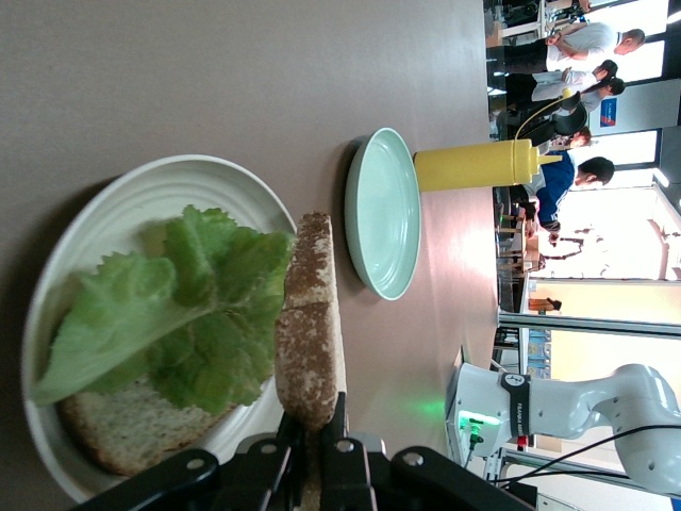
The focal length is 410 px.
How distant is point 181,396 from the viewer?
21.6cm

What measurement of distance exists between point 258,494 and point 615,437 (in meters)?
0.873

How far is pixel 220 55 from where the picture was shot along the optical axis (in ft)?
0.916

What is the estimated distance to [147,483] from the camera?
4.01 inches

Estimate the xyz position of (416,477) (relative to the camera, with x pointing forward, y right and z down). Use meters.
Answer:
(0.102, 0.018, 0.054)

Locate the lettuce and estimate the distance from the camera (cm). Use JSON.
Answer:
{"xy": [176, 309], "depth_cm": 20.0}

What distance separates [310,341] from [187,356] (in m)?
0.105

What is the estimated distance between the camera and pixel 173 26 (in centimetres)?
24.5

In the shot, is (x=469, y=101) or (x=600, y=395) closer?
(x=600, y=395)

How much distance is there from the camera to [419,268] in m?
0.678

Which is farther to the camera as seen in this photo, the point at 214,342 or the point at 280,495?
the point at 214,342

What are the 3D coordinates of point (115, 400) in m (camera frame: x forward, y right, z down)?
(0.197, -0.110, 0.068)

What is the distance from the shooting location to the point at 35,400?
0.157 metres

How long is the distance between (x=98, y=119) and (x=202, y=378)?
142mm

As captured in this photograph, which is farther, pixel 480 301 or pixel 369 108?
pixel 480 301

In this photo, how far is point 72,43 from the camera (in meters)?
0.194

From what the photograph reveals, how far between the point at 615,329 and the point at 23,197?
1.557 meters

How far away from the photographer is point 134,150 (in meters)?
0.223
